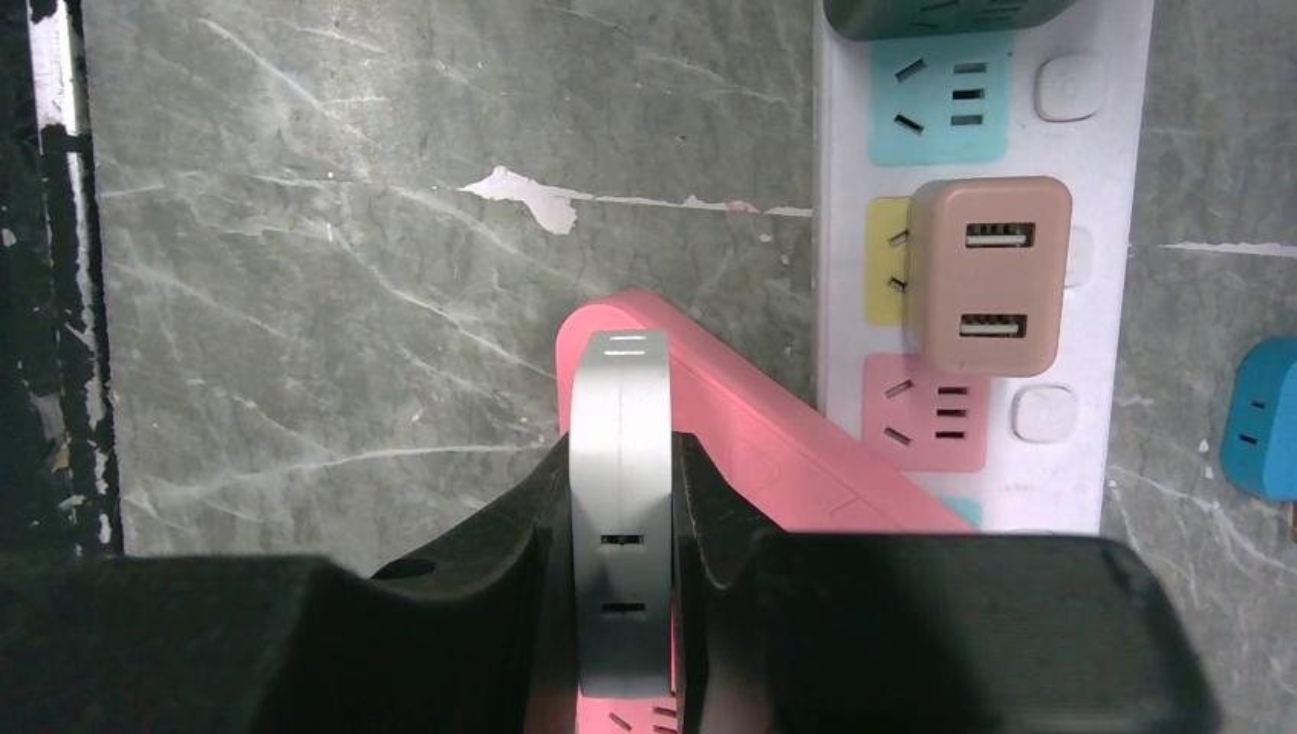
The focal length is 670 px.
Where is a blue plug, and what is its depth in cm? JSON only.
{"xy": [1257, 447], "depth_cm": 22.3}
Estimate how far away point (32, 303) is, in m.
0.189
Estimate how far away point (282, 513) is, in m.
0.208
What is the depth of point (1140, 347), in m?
0.225
